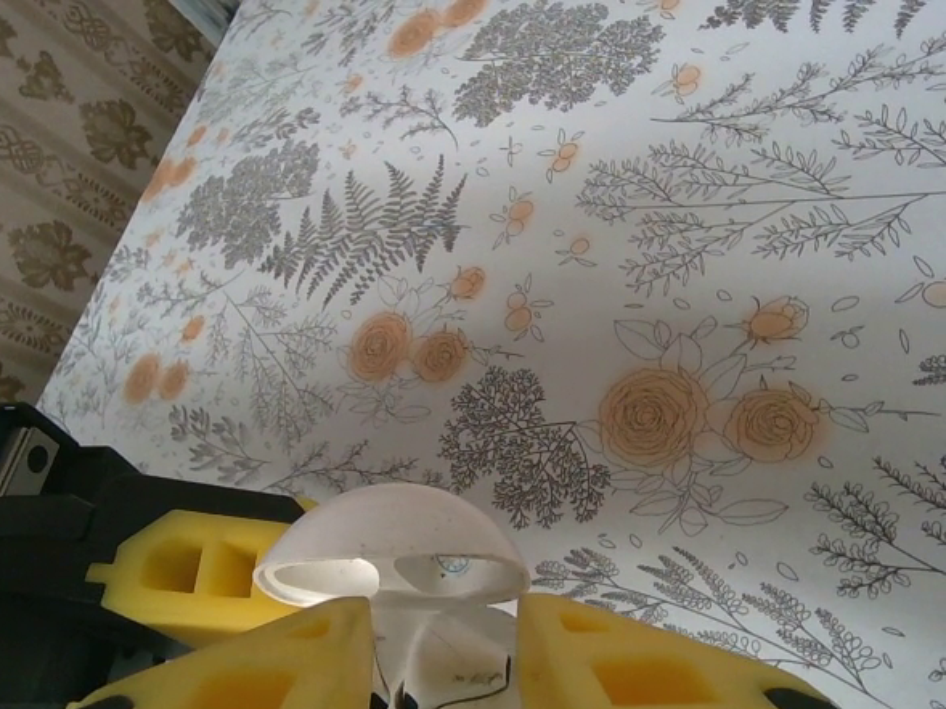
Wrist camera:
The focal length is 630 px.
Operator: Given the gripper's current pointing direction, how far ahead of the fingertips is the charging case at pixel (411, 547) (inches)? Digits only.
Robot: 0.3
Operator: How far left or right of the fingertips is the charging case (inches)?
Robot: left: 0.2
